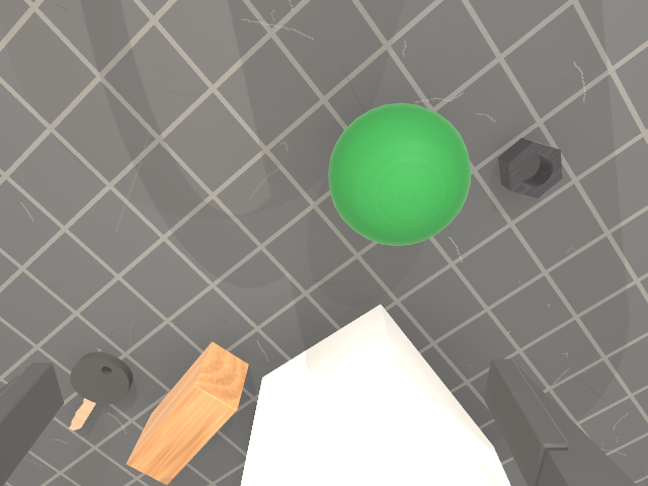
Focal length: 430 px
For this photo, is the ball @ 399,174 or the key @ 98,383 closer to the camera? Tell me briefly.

Looks like the ball.

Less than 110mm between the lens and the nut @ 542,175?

No.

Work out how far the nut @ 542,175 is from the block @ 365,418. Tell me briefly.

They're about 94mm apart.

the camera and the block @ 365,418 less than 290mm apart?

Yes.

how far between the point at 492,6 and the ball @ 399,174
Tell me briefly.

About 64mm.

